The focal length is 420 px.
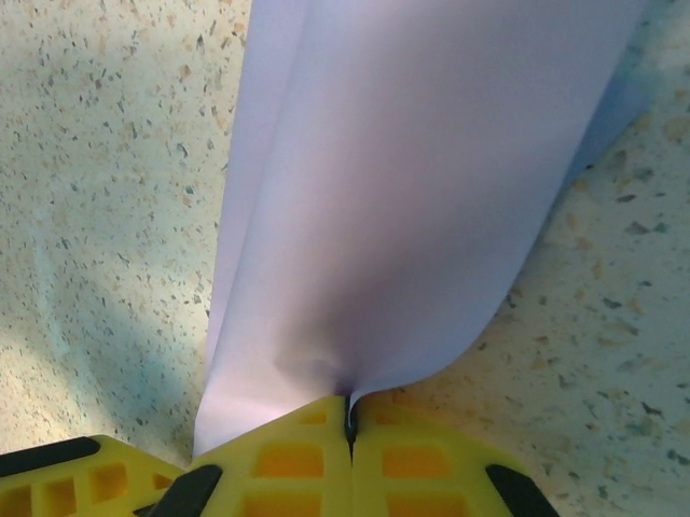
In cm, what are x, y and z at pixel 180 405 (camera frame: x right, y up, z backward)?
(-5.6, -4.9, -14.3)

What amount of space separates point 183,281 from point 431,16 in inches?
3.81

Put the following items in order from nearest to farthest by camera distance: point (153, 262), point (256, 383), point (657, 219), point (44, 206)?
point (657, 219)
point (256, 383)
point (153, 262)
point (44, 206)

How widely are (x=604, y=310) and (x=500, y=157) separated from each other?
2.9 cm

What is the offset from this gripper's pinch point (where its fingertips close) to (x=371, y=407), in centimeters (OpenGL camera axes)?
(0.3, 0.6, 1.0)

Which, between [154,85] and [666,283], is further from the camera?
[154,85]

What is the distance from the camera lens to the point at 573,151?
63 millimetres

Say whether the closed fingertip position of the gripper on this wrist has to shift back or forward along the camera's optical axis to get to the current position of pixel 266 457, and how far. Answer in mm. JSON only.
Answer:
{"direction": "back", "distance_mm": 24}

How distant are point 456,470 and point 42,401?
0.771 ft

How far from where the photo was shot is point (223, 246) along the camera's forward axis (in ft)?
0.356

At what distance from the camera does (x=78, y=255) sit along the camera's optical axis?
15.8cm

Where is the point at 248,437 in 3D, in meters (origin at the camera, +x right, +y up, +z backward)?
(-0.017, -0.030, -0.071)

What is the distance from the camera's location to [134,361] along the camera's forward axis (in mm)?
153

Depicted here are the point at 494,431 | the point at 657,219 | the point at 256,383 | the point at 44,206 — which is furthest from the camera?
the point at 44,206

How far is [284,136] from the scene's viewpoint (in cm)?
8.3

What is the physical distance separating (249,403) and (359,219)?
59 mm

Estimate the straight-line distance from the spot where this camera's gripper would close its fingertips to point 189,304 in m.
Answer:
0.063

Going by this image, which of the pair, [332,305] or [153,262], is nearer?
[332,305]

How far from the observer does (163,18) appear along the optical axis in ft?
0.344

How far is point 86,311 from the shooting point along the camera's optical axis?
0.540 ft

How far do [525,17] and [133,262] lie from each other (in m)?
0.128

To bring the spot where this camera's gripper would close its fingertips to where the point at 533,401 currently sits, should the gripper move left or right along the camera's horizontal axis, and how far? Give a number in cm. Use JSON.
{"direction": "right", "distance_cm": 3.3}

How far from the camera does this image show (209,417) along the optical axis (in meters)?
0.119

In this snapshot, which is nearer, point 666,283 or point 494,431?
point 666,283

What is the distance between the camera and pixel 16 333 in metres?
0.213

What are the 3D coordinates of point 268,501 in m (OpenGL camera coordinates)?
(-0.011, -0.033, -0.058)

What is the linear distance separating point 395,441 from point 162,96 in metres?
0.102
